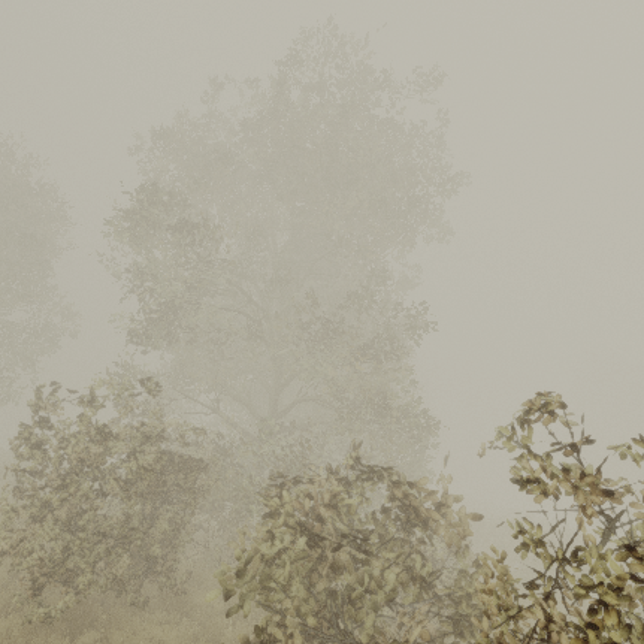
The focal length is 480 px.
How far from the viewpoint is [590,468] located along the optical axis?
8.03 feet

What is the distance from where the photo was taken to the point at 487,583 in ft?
8.58

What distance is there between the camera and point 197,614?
9320 mm

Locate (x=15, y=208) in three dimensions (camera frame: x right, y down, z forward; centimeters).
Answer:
(-1396, -521, 2078)

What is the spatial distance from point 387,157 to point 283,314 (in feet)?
22.6

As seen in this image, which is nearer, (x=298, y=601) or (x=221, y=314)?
(x=298, y=601)

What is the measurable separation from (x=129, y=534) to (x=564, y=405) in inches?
320

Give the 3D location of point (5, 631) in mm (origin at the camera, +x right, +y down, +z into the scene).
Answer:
(-4681, 4527, 6908)

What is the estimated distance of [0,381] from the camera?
69.5 ft

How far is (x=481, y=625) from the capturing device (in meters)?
2.45

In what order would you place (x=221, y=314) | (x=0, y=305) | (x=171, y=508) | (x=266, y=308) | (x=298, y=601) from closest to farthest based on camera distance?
(x=298, y=601)
(x=171, y=508)
(x=221, y=314)
(x=266, y=308)
(x=0, y=305)

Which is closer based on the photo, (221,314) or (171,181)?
(221,314)

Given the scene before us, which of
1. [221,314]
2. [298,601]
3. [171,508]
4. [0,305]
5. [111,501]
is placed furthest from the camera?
[0,305]

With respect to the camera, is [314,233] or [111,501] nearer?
[111,501]

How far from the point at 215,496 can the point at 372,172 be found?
12520 mm

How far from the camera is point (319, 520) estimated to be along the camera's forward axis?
6.13 meters

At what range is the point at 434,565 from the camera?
34.2 feet

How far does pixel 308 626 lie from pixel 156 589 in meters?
6.76

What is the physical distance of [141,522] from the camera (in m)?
8.76

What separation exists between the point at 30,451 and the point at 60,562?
2.07 metres
